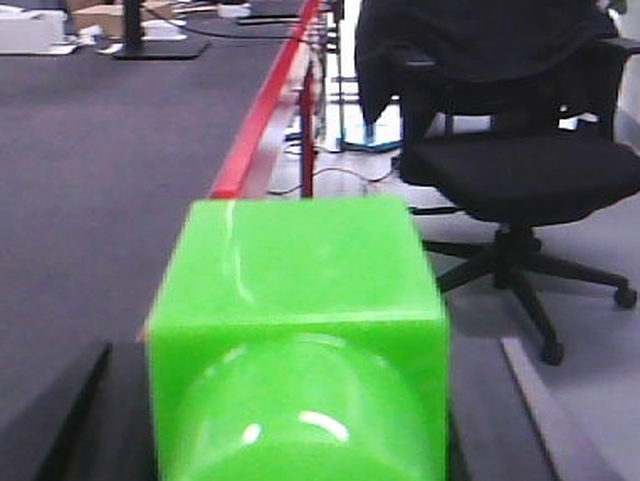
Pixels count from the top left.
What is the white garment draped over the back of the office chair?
The cloth draped over the chair is black, not white.
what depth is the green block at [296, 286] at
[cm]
9.6
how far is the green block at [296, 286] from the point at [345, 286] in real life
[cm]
0.6
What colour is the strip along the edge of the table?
Red
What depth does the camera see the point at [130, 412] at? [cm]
10.3
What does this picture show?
A glossy, bright green cube-shaped object with a rounded front sits close to the camera, with a dark table on the left and an office chair on a pale floor to the right.
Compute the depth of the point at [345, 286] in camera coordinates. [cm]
9.6
